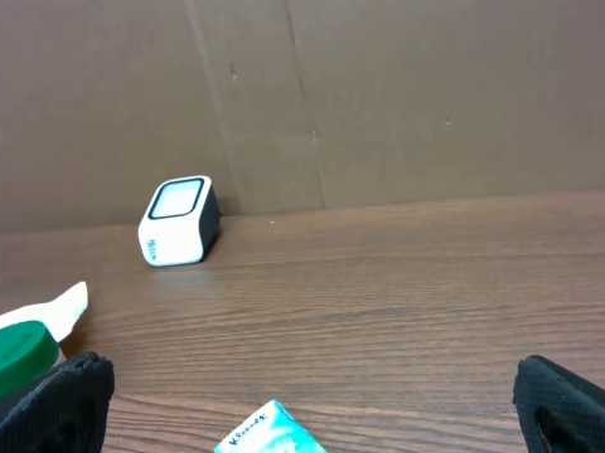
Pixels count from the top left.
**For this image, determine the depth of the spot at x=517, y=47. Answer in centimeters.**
That's 49.0 cm.

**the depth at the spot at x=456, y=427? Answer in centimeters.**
Approximately 27.4 cm.

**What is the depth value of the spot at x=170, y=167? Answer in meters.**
Estimated at 0.709 m.

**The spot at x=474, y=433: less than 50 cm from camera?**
yes

